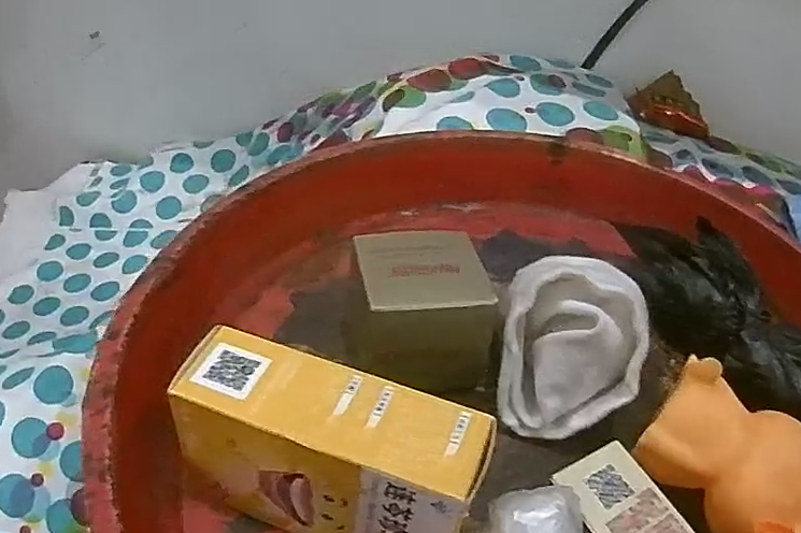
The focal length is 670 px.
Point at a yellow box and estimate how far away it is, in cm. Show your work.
Pixel: (330, 461)
Edges: (169, 396), (468, 504)
Size in the image = √((468 - 169)² + (504 - 396)²) = 318 px
True size ≈ 8.4 cm
Distance from the camera = focal length × true size / size in the image = 670 × 8.4 / 318 = 17.7 cm
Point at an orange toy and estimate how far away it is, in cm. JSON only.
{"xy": [749, 472], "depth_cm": 17.4}
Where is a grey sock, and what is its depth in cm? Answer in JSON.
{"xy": [572, 348], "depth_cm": 20.7}
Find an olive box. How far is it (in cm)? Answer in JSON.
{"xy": [422, 311], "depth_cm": 21.5}
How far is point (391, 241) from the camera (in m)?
0.236
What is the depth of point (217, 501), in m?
0.212
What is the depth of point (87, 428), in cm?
18.7
